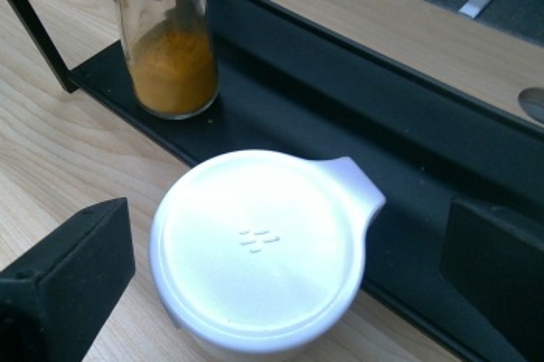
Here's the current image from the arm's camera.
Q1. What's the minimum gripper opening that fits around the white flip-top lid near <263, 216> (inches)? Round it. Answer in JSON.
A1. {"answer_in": 2}

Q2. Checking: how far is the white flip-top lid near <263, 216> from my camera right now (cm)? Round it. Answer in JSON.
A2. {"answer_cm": 10}

